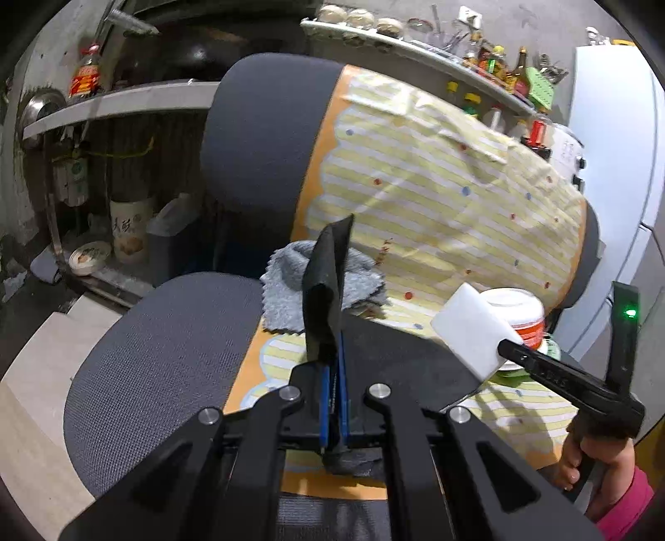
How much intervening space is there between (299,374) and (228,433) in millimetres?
35

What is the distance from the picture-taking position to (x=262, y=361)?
0.242 m

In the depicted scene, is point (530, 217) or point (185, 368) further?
point (530, 217)

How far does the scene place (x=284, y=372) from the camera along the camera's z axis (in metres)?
0.238

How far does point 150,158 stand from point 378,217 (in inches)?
36.11

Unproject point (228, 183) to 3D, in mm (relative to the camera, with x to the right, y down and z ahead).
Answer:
(-148, -139, 329)

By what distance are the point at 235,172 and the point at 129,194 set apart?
0.880 m

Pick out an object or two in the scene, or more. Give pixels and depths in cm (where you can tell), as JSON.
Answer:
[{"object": "grey office chair", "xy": [158, 358], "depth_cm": 20.0}, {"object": "black bag", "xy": [328, 287]}, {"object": "block", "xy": [470, 333], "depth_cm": 25.3}]

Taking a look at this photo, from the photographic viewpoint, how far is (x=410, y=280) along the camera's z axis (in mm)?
413

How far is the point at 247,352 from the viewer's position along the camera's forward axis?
0.246 m

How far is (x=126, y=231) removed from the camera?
0.720 m

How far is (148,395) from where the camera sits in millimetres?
164

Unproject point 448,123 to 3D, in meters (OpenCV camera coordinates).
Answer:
(0.182, -0.245, 0.317)

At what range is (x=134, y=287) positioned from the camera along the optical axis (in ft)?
2.365

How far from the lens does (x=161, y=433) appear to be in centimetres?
14.2

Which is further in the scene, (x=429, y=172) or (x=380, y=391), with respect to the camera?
(x=429, y=172)

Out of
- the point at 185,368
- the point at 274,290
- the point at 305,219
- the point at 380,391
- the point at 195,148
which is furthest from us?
the point at 195,148

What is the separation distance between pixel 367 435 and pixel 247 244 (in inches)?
14.58
